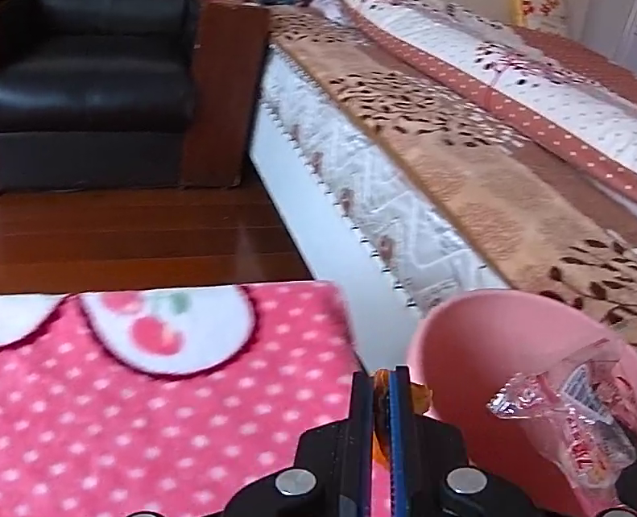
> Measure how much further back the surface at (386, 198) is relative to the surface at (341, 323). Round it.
Approx. 16 in
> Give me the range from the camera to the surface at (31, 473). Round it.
Approx. 8 in
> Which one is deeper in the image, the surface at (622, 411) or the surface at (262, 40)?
The surface at (262, 40)
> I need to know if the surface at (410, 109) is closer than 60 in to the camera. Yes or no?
Yes
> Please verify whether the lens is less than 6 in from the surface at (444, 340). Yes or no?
No
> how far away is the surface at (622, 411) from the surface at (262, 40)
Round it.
Approx. 49 in
